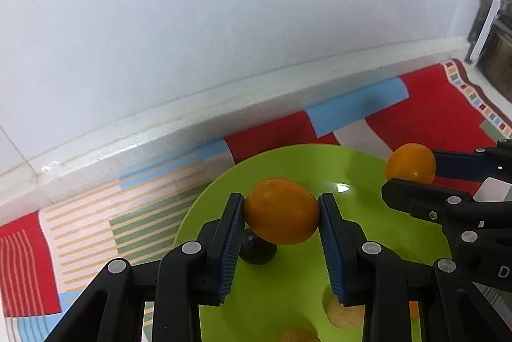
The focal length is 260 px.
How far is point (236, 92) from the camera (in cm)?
22.1
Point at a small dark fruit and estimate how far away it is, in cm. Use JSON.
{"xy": [254, 250], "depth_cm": 15.5}
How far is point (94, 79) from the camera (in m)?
0.143
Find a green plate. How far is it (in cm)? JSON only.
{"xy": [280, 295], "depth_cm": 15.1}
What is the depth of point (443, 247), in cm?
16.1
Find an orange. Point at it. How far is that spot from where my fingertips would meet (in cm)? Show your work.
Where the fingertips would meet: at (280, 201), depth ≈ 13.1 cm
Orange: at (282, 214), depth ≈ 9.9 cm
Ahead = object depth - fingertip depth = 9.9 - 13.1 = -3.2 cm
Right of the fingertips ≈ 0.1 cm
Down from the fingertips ≈ -0.3 cm
Straight-line distance = sqrt(ahead^2 + right^2 + down^2) = sqrt((-3.2)^2 + 0.1^2 + (-0.3)^2) = 3.2 cm
